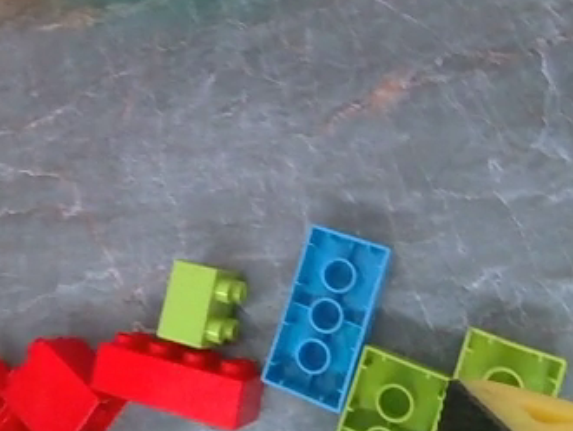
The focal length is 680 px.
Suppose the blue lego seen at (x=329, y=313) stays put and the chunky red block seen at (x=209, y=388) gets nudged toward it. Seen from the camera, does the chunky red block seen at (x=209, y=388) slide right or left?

right

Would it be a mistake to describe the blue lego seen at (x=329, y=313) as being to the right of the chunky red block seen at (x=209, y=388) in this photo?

no

